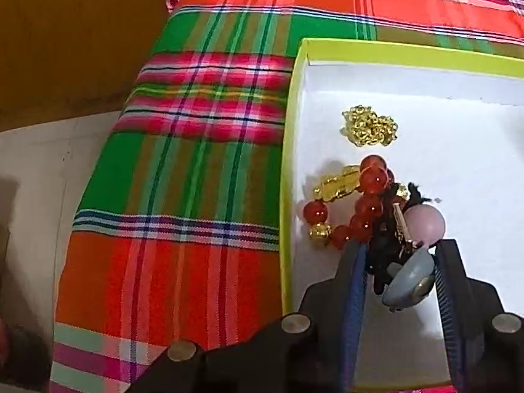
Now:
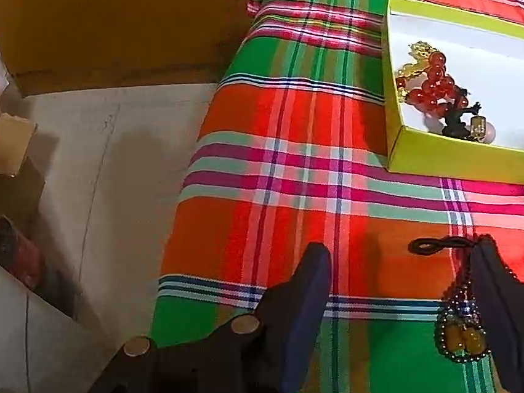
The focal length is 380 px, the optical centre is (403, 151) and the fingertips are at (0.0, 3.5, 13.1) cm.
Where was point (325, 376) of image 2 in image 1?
out of view
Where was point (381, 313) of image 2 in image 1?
out of view
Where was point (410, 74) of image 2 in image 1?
[332, 195]
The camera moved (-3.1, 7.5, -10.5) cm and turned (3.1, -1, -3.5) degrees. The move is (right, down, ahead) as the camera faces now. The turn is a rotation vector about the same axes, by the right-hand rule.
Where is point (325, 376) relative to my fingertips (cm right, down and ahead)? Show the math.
Match in image 1: out of view, so can't triangulate
Depth ≈ 13.3 cm
Right of the camera ≈ -3.2 cm
Down from the camera ≈ 9.1 cm
From the fingertips = (right, down, depth) − fingertips = (-3.2, 9.1, 13.3) − (0.0, 3.5, 13.1) = (-3.2, 5.6, 0.2) cm
Between the fingers? no
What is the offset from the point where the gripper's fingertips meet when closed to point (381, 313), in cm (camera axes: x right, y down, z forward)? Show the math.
Match in image 1: out of view, so can't triangulate
Depth ≈ 15.8 cm
Right of the camera ≈ -1.0 cm
Down from the camera ≈ 7.2 cm
From the fingertips = (right, down, depth) − fingertips = (-1.0, 7.2, 15.8) − (0.0, 3.5, 13.1) = (-1.0, 3.7, 2.7) cm
Between the fingers? no
